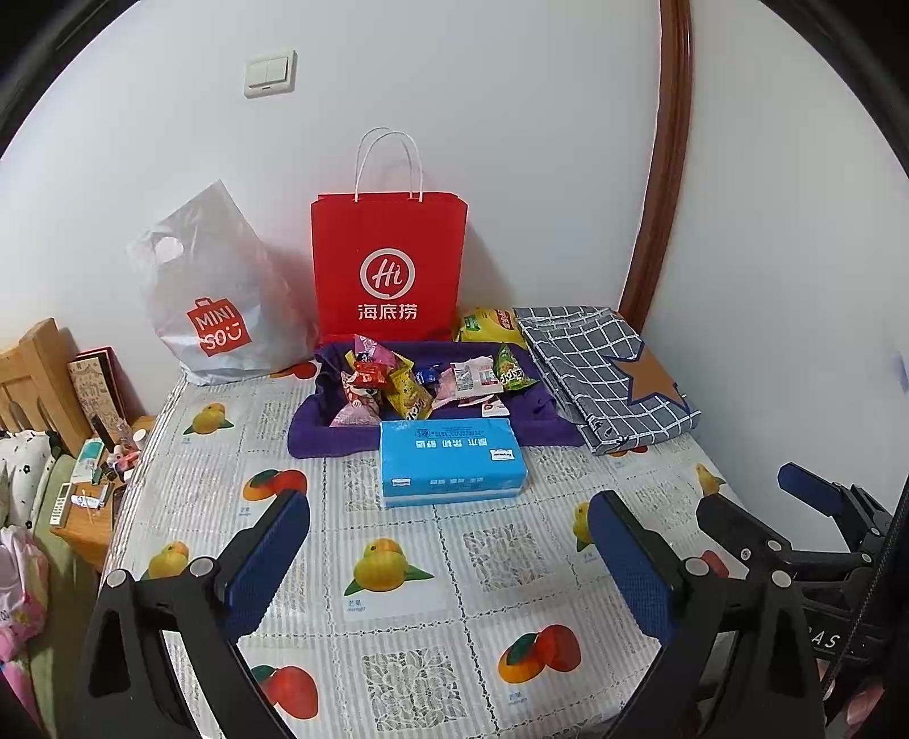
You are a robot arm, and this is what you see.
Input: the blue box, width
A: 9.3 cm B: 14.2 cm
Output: A: 9.3 cm
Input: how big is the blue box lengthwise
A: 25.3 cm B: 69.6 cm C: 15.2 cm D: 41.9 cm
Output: C: 15.2 cm
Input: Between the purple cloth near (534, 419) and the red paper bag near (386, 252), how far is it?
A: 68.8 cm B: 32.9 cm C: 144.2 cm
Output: B: 32.9 cm
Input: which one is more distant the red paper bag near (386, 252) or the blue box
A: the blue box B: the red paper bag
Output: B: the red paper bag
